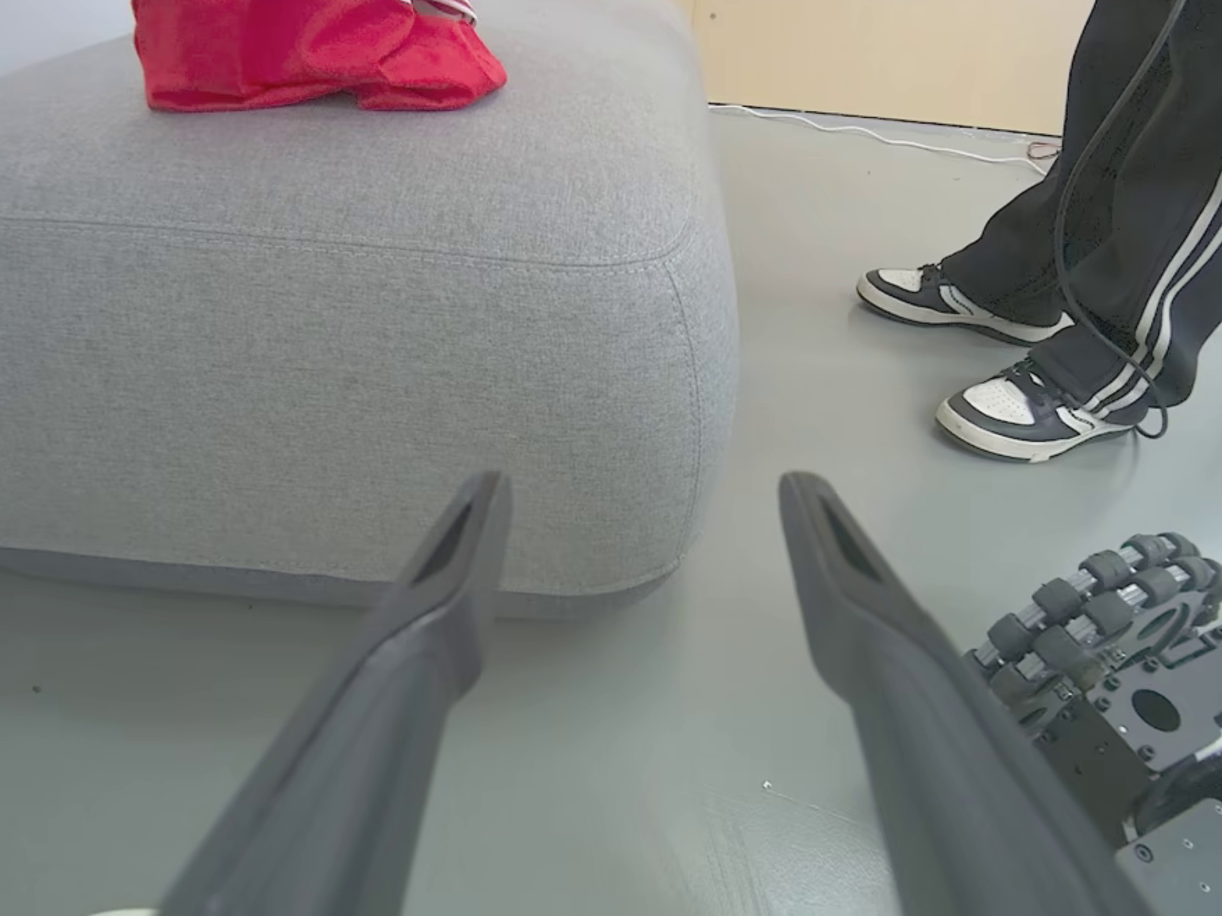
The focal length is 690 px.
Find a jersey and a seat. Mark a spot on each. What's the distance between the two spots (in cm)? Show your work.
Jersey: at (310, 11), depth ≈ 34.9 cm
Seat: at (256, 303), depth ≈ 32.2 cm
Gap across the image ≈ 15.6 cm
Depth gap = 34.9 - 32.2 = 2.7 cm
Distance = √(gap across the image² + depth gap²) = √(15.6² + 2.7²) = 15.8 cm
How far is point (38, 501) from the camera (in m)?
0.382
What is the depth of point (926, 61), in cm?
173.2
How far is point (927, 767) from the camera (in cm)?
6.3
